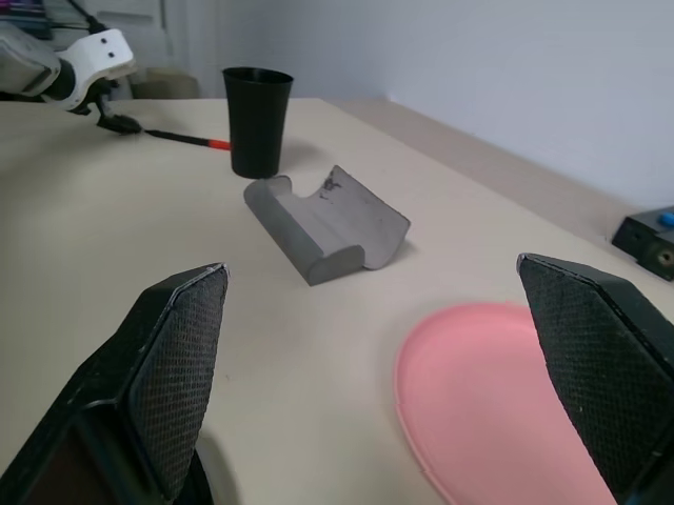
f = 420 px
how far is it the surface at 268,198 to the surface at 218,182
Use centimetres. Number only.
12.6

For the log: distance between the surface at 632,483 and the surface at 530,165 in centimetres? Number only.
73.1

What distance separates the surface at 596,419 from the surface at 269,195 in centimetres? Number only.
36.8

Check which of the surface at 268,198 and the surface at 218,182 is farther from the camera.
surface at 218,182

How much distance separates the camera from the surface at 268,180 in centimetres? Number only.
43.5

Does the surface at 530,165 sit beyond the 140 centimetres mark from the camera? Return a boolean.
False

